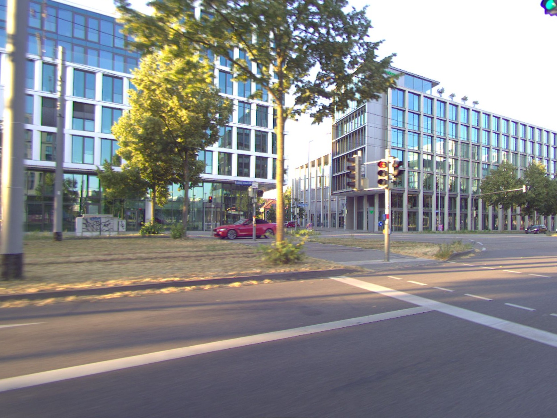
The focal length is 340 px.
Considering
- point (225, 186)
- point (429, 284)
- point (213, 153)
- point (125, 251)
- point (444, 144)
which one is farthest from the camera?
point (444, 144)

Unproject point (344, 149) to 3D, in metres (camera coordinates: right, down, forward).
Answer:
(12.58, -10.88, 65.57)

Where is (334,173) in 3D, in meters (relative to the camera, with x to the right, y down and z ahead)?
(11.71, -7.01, 71.46)

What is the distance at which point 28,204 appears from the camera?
3643cm

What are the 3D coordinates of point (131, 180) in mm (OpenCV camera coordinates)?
(-11053, -2044, 25939)

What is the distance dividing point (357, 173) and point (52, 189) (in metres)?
13.7

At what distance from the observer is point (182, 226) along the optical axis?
18.7 meters

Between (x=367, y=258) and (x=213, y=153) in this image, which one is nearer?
(x=367, y=258)

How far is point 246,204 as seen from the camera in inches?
1911

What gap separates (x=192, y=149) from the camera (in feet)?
67.1

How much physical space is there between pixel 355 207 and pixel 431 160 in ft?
55.3

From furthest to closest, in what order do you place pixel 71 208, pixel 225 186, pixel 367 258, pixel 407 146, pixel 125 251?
pixel 407 146, pixel 225 186, pixel 71 208, pixel 125 251, pixel 367 258

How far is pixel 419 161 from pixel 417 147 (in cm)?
256

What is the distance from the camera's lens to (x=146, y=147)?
62.0ft

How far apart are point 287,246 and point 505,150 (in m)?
87.3

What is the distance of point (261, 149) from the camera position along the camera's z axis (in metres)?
47.5

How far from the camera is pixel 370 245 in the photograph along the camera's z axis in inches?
584

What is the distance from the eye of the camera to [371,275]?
8.23 m

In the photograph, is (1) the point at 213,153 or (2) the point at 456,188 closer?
(1) the point at 213,153

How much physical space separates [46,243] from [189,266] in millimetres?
10027

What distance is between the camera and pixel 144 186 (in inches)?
1102

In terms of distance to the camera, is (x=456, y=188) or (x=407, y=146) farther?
(x=456, y=188)

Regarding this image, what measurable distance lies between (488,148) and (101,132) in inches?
2936
